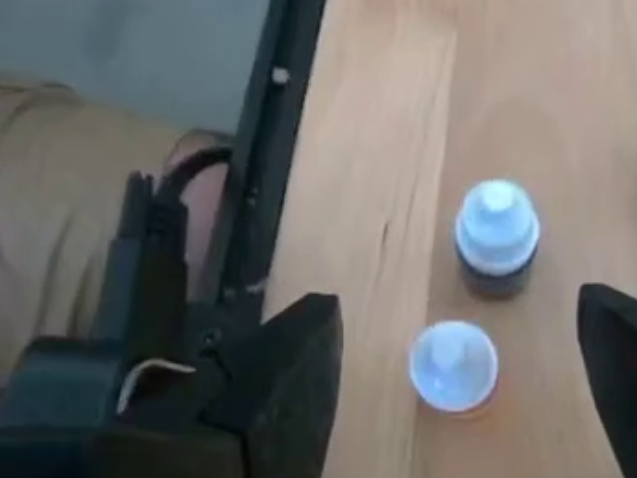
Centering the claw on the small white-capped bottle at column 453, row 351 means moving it 2 millimetres left and 8 millimetres down.
